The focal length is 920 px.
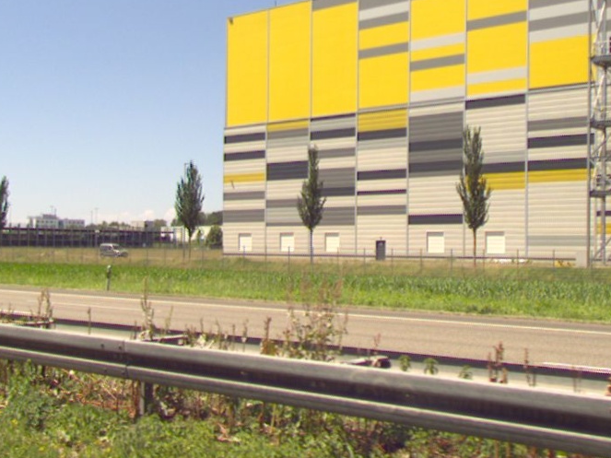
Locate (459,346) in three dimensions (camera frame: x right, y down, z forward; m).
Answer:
(2.46, 1.83, 14.90)

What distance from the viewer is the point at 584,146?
80.6 m

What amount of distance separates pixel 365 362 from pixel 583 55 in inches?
2933

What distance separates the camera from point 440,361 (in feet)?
39.9

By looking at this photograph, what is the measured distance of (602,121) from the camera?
7587 centimetres

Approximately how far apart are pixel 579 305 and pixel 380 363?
19.3 metres

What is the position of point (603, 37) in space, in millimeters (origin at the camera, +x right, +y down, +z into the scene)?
(25151, -15830, 78900)

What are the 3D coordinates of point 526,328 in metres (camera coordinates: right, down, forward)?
(4.93, 2.15, 20.80)

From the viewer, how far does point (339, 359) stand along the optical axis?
12285 millimetres

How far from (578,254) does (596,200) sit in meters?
12.3

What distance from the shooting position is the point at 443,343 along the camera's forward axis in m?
15.5

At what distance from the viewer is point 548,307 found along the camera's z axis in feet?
91.9

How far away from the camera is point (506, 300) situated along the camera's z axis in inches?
1253

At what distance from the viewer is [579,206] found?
80.7m

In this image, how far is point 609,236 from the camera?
78928mm
